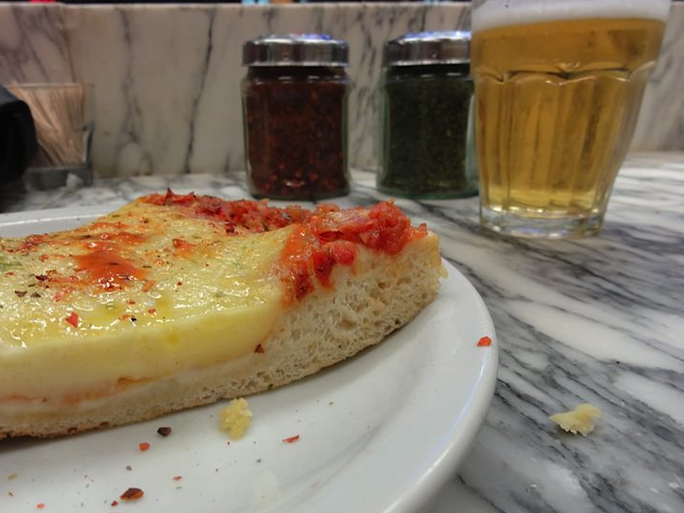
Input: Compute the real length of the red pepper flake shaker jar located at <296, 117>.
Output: 10.4 cm
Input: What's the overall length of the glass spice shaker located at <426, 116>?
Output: 10.4 cm
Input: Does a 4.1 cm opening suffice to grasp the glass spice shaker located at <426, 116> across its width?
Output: no
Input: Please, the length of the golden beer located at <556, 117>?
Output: 11.9 cm
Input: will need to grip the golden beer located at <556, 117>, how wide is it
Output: 8.3 cm
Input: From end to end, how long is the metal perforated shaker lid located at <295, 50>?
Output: 6.4 cm
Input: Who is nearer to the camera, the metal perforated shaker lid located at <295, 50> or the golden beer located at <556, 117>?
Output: the golden beer
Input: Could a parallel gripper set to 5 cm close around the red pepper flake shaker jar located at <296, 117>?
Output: no
